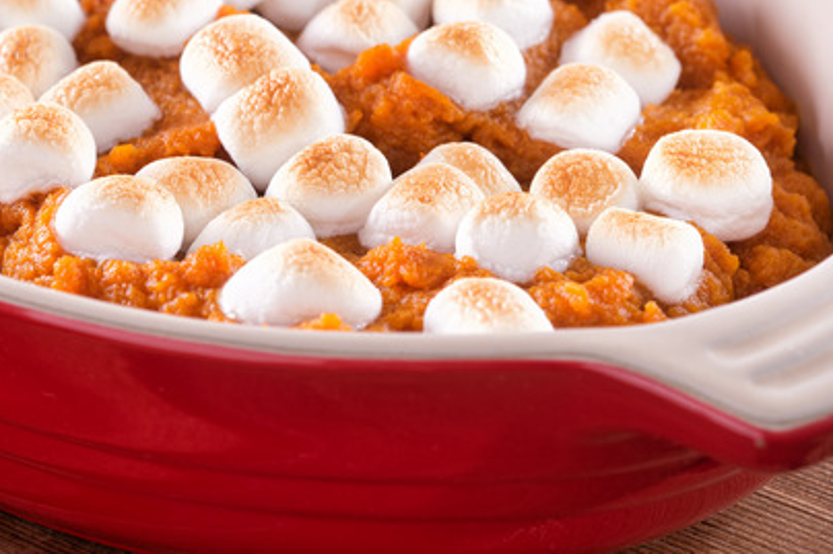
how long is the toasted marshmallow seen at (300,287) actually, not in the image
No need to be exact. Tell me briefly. About 2 cm.
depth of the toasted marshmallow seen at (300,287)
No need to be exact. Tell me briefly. Estimated at 31 cm.
